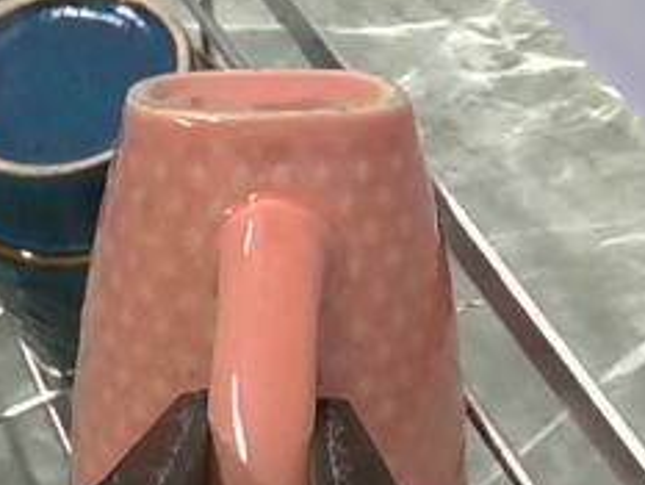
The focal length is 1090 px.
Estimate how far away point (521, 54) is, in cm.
34.4
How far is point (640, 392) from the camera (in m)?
0.28
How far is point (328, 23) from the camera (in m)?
0.36
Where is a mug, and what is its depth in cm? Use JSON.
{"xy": [269, 272], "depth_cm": 14.3}
